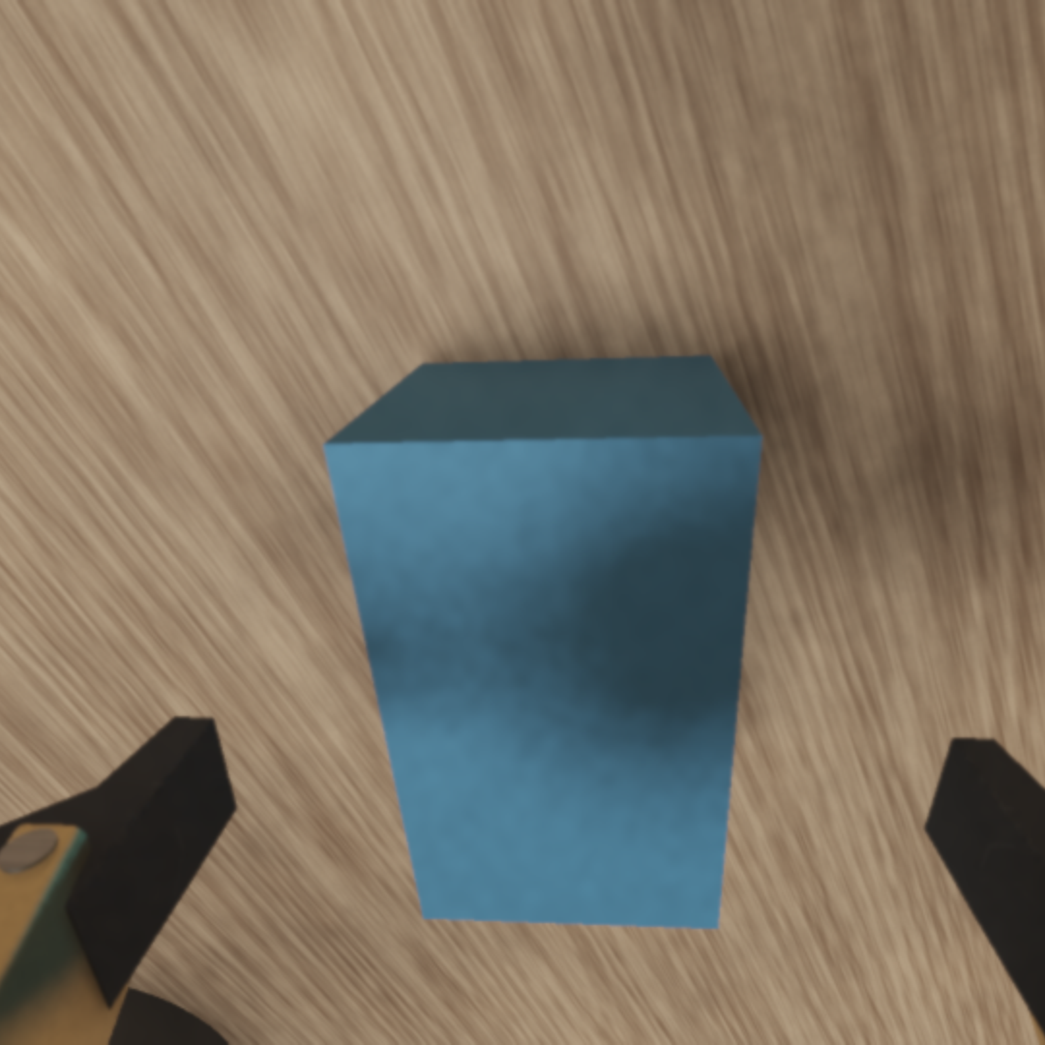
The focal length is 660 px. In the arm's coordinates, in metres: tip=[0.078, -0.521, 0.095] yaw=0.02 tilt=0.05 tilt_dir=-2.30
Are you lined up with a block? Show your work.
Block: pixel (556, 627)
Spot straight below the gripper: (582, 701)
Gap right in the picture ≈ -0.004 m
Gap up in the picture ≈ 0.013 m
Picture right, in the arm's axes = (cos(yaw), sin(yaw)) = (cos(0.02), sin(0.02)) = (1.000, 0.020)
Picture up, in the arm's axes = (-sin(yaw), cos(yaw)) = (-0.020, 1.000)
Move = gap right × picture right + gap up × picture up = -0.004 × (1.000, 0.020) + 0.013 × (-0.020, 1.000) = (-0.004, 0.013) m
Target = tip + move = (0.078, -0.521) + (-0.004, 0.013) = (0.074, -0.508) m
Distance to move = √((-0.004)² + 0.013²) = 0.014 m
Lined up (within 0.02 m)? 0.014 < 0.02, so yes
